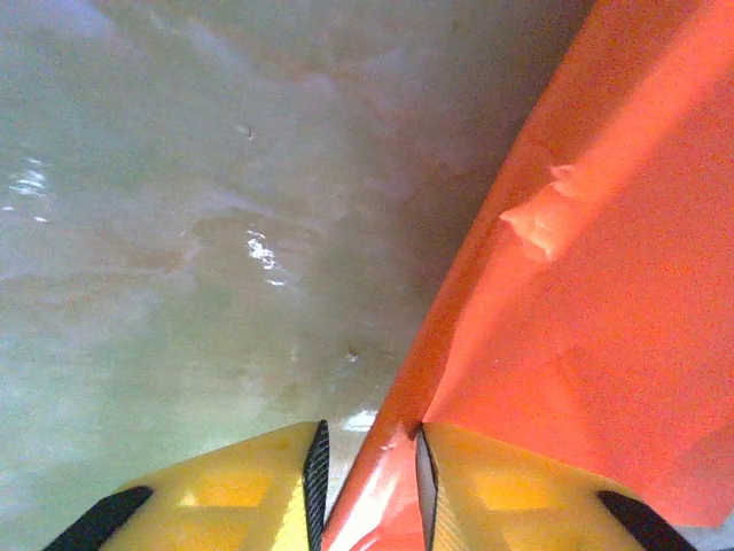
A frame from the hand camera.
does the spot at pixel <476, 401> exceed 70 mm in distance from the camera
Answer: yes
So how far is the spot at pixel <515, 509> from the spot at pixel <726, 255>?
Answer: about 8.6 cm
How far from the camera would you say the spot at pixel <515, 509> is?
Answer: about 6.1 cm
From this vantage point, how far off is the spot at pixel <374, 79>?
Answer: about 6.8 cm
